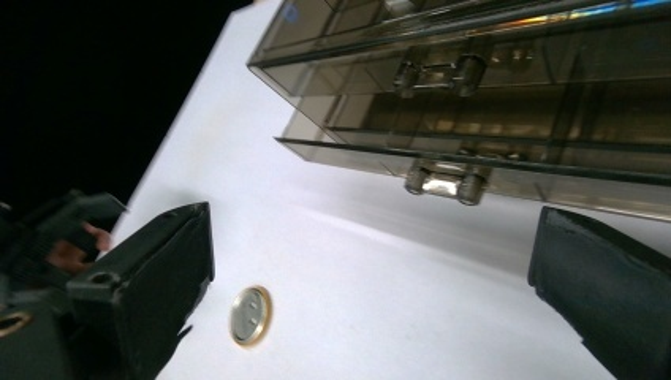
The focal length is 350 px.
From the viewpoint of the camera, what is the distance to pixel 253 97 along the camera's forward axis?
425 millimetres

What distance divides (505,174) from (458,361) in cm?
9.6

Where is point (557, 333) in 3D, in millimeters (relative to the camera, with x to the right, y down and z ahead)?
(93, 60, 142)

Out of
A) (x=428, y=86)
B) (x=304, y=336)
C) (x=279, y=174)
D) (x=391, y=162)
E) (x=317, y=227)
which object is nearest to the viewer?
(x=428, y=86)

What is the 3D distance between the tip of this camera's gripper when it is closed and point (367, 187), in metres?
0.132

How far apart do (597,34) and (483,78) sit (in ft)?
0.123

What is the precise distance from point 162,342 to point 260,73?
164 millimetres

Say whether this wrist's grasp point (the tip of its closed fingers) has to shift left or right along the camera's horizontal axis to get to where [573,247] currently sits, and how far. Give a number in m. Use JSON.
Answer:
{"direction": "right", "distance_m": 0.043}

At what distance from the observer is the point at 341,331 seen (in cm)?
21.1

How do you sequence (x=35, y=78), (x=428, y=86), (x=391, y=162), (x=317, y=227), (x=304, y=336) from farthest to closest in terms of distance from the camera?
(x=35, y=78) → (x=317, y=227) → (x=304, y=336) → (x=391, y=162) → (x=428, y=86)

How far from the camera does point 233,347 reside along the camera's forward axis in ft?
0.878

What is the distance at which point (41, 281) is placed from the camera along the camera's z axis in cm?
31.4

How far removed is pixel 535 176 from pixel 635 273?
0.047 m

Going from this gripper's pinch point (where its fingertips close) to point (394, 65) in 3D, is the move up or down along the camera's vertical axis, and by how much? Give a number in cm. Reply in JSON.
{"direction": "up", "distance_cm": 5.7}

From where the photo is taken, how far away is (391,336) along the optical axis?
0.619ft

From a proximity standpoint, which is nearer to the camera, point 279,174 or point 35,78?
point 279,174

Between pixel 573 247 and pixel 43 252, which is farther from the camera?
pixel 43 252

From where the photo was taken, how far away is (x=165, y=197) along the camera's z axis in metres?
0.485

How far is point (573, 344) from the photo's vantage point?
5.42 inches

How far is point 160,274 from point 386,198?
0.575 ft

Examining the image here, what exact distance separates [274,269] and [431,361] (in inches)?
5.61

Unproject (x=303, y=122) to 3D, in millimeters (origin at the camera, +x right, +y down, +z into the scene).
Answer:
(-21, -44, 226)

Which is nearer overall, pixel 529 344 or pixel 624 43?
pixel 624 43

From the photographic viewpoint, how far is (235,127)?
0.427m

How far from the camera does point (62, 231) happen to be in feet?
1.091

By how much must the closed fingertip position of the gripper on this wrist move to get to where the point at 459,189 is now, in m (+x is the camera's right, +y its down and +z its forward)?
(0.040, -0.007, 0.023)

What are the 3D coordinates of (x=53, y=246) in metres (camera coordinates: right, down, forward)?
(-0.275, 0.055, 0.333)
